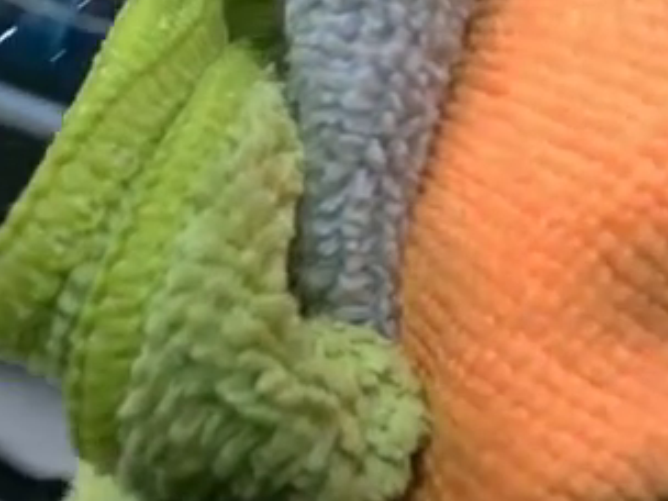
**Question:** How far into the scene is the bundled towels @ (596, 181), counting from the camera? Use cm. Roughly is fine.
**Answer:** 7 centimetres

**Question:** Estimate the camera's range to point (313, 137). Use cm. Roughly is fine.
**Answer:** 7 centimetres

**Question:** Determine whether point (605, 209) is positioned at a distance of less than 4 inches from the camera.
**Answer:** Yes

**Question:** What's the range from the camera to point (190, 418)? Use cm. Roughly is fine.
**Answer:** 7 centimetres

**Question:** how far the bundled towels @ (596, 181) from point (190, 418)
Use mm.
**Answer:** 45 millimetres

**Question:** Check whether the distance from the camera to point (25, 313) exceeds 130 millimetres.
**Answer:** No

